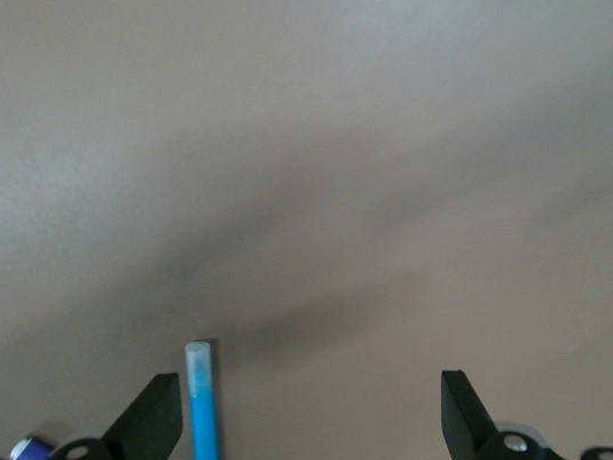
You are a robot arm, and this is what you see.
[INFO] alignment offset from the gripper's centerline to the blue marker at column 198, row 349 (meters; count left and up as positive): [0.085, -0.045]
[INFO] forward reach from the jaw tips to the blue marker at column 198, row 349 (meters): 0.135
